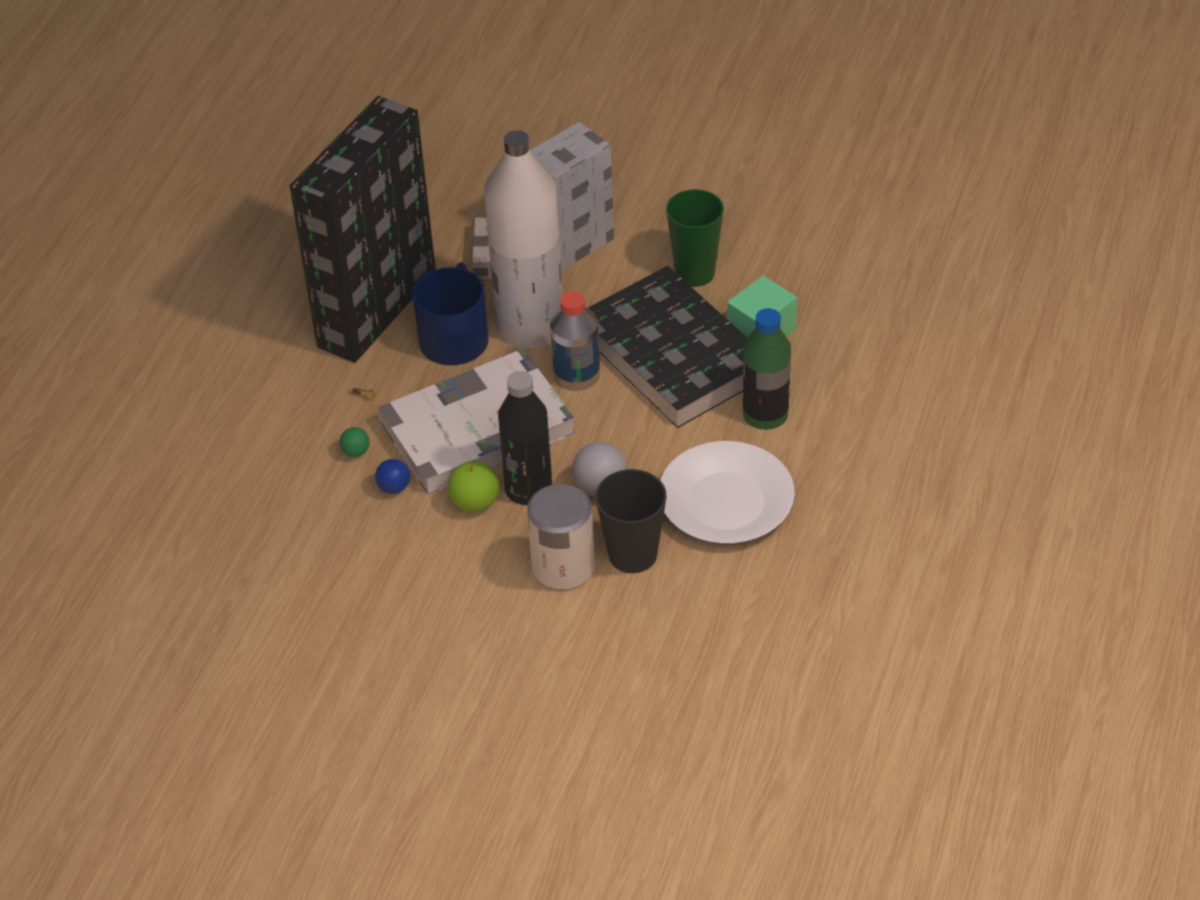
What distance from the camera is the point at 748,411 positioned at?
2943mm

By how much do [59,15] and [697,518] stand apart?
4.488 feet

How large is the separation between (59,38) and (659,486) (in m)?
1.320

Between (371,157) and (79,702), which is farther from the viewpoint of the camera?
(371,157)

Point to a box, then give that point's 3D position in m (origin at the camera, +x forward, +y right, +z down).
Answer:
(580,190), at (3.083, -0.025, -0.334)

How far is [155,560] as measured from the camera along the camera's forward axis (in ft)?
9.327

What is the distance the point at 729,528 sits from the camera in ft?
9.325

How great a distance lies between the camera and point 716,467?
2.904m

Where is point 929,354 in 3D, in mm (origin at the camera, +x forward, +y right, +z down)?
(3031, 417, -121)

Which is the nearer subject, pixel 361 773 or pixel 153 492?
pixel 361 773

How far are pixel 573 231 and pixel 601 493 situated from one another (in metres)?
0.491

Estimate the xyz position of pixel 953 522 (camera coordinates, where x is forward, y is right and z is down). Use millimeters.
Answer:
(2843, 419, 86)

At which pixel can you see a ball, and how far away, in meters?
[392, 476], 2.870 meters

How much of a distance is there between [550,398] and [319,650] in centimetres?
44.8

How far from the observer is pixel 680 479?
9.470 feet

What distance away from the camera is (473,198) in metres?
3.257

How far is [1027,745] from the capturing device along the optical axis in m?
2.625

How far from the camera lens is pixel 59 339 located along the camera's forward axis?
309.9 centimetres
